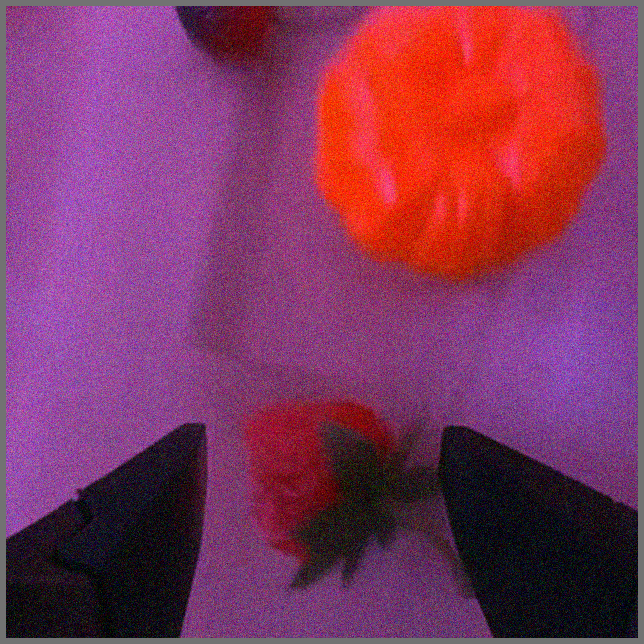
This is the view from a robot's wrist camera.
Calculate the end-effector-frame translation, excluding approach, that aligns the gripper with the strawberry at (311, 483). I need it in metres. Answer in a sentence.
Move the gripper 0.003 metres to the left and 0.005 metres down.
